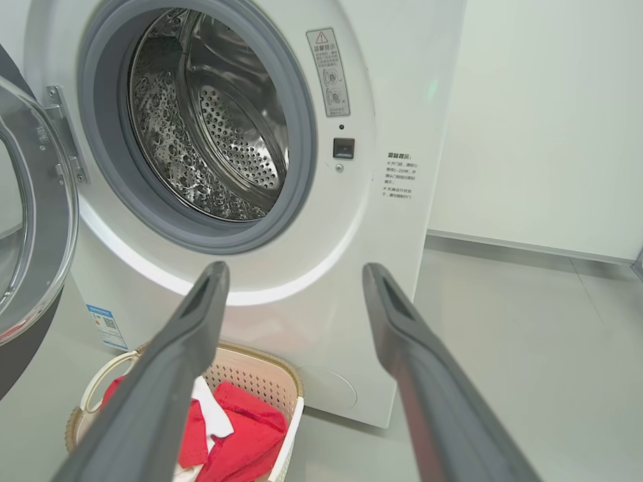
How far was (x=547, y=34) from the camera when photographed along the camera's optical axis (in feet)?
2.32

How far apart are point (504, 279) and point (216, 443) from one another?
0.78 m

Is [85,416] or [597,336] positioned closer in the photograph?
[85,416]

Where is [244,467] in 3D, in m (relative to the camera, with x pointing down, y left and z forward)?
(0.292, 0.099, 0.429)

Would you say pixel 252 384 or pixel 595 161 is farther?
pixel 595 161

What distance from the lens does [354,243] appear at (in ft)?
1.22

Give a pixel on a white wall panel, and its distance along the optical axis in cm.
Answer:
[569,95], 75.5 cm

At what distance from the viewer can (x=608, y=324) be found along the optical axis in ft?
2.60

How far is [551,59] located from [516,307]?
0.53 metres

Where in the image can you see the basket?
(293, 402)

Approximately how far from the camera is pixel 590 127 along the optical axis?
77.8 centimetres

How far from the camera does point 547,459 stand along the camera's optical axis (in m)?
0.53

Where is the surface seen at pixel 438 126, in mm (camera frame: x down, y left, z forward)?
(-95, -96, 297)

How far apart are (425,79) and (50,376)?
762mm

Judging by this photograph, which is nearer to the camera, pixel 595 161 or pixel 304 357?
pixel 304 357

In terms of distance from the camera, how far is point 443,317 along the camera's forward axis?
0.79m

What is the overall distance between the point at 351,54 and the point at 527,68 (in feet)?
2.08

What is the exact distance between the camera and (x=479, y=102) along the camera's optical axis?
799mm

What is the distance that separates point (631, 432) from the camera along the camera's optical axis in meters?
0.57
